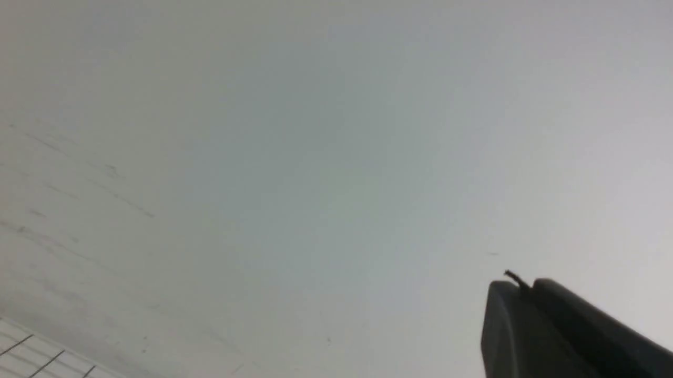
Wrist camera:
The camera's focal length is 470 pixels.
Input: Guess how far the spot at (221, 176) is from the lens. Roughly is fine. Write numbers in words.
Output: twenty-five inches
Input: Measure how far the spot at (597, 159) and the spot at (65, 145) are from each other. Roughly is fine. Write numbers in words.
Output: twenty-eight inches
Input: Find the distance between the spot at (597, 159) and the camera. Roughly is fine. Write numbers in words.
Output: twenty-six inches
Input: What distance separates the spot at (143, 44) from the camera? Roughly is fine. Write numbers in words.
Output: twenty-three inches
